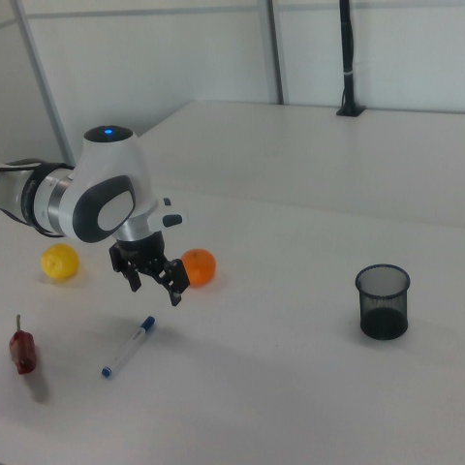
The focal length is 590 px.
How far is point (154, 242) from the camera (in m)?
0.975
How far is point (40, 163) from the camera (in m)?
0.875
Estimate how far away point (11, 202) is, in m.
0.835
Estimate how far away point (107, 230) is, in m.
0.837
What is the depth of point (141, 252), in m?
0.968
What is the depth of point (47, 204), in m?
0.818
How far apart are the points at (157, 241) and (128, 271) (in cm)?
10.7
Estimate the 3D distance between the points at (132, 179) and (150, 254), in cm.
15.4
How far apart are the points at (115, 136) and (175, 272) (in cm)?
26.2
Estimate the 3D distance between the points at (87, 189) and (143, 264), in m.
0.241
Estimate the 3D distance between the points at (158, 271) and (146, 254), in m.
0.051
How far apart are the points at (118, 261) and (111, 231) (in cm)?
22.5
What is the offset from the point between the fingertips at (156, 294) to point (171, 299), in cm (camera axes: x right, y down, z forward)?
3.5, 0.5, -3.8
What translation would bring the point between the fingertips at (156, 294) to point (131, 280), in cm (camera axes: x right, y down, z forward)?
-4.5, -2.7, -0.7
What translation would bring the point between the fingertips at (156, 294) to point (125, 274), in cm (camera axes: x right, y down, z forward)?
-5.3, -3.9, -1.7
